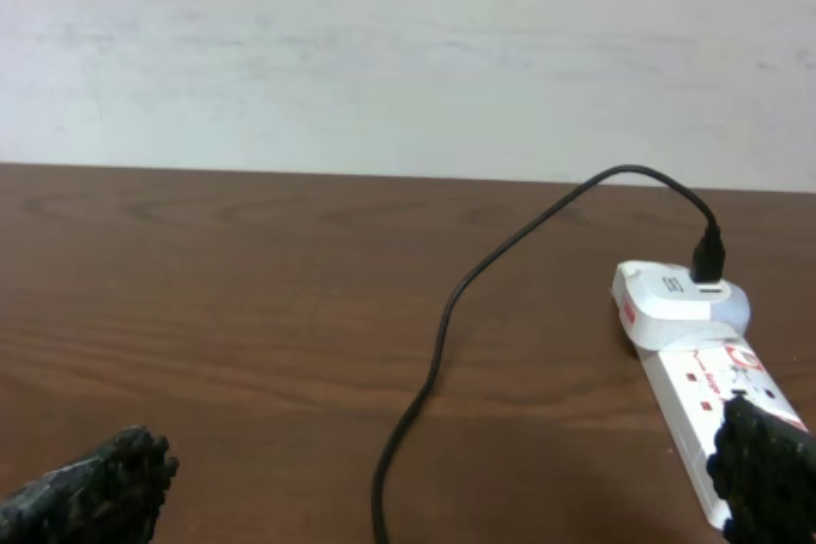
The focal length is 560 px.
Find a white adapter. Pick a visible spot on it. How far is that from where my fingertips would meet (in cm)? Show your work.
Where the fingertips would meet: at (419, 468), depth: about 9.5 cm
White adapter: at (683, 317), depth: about 32.2 cm
Forward = object depth - fingertip depth = 32.2 - 9.5 = 22.7 cm
Right of the fingertips: about 15.3 cm
Down from the fingertips: about -0.4 cm
Total distance = sqrt(forward^2 + right^2 + down^2) = sqrt(22.7^2 + 15.3^2 + (-0.4)^2) = 27.4 cm
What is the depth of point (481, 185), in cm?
60.4
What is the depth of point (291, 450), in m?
0.299
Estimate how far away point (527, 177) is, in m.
0.622
